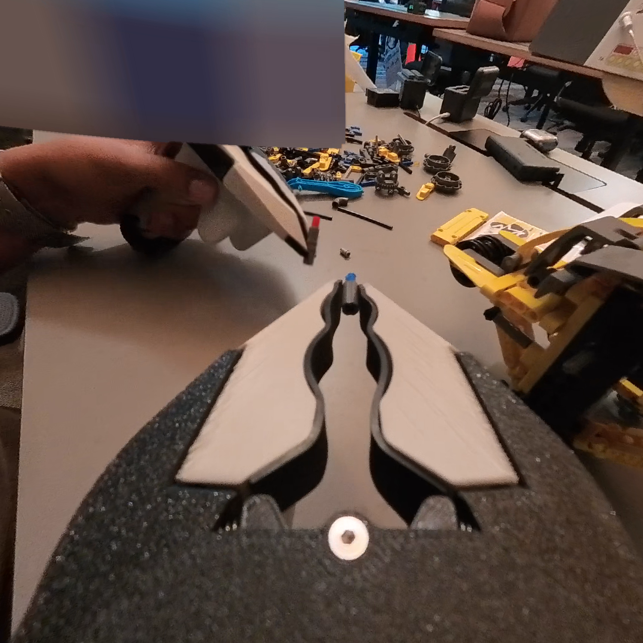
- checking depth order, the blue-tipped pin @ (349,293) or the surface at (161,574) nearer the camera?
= surface at (161,574)
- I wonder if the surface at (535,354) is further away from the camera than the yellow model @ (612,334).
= Yes
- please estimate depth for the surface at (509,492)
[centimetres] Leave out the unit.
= 5.9
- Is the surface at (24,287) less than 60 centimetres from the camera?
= No
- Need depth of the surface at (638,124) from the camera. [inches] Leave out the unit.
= 57.5
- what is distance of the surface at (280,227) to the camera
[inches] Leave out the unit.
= 8.4
